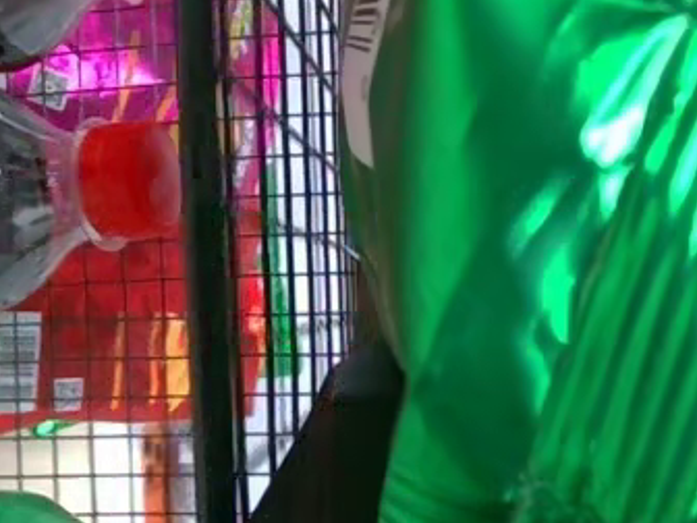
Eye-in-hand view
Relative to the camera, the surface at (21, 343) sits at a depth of 405 millimeters.
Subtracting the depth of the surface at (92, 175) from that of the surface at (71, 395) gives 208 millimeters.
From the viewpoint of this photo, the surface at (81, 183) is 213 millimeters away.
